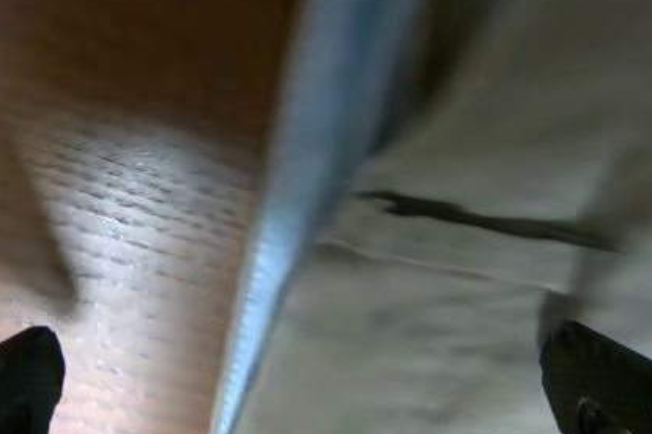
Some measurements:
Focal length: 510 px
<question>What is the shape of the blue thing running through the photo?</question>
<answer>It is a long, narrow strip.</answer>
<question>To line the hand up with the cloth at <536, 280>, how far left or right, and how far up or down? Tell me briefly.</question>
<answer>2.0 in to the right and 0.1 in up.</answer>
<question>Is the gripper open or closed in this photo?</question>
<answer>The gripper is open, with its two fingers wide apart.</answer>
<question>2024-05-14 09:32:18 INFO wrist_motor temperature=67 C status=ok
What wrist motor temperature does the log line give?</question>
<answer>67 C</answer>
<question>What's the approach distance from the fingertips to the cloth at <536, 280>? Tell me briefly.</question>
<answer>I'd say 0.7 in.</answer>
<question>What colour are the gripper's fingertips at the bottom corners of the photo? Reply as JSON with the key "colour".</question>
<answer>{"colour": "black"}</answer>
